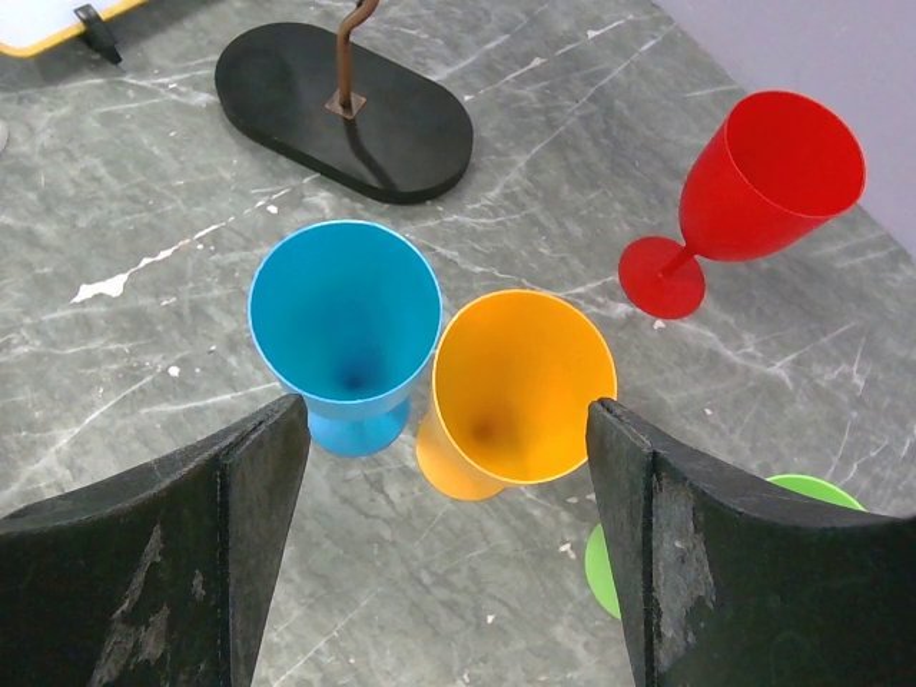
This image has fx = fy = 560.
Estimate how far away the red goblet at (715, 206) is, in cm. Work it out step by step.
Physical size: about 18.1 cm
Opposite edges: (618, 272), (842, 122)
Size in the image = sqrt((842 - 618)^2 + (272 - 122)^2) = 270 px
Depth = focal length * physical size / size in the image = 560 * 18.1 / 270 = 37.5 cm
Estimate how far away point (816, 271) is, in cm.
48.8
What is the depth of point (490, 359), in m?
0.30
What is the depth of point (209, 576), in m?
0.09
